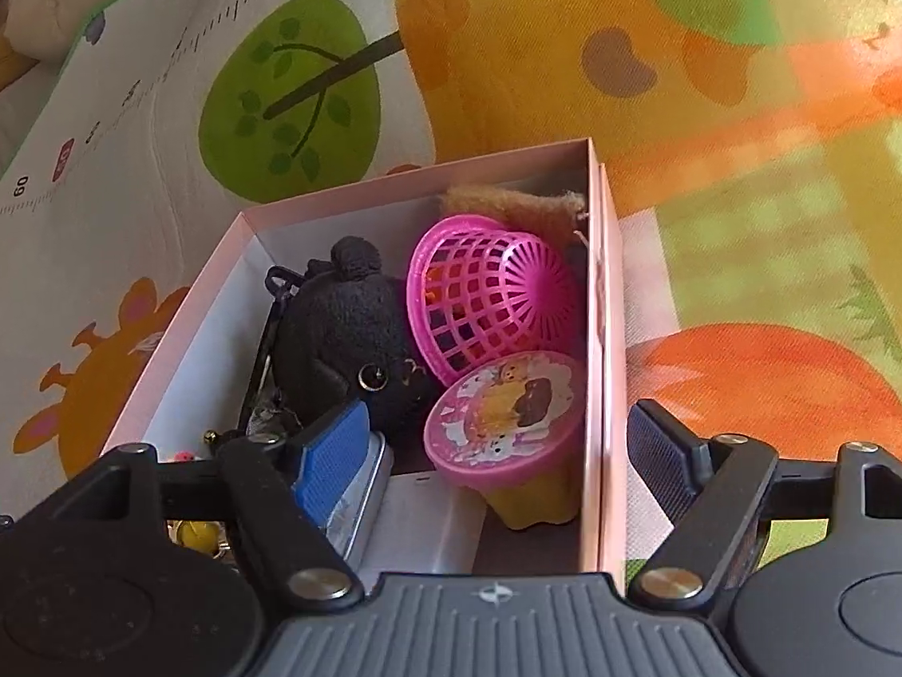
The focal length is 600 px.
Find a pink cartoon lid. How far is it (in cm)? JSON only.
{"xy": [506, 414], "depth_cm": 16.6}
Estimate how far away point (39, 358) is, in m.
0.41
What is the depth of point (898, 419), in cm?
18.9
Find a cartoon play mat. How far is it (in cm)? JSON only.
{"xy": [726, 47], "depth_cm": 27.5}
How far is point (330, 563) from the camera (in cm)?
6.0
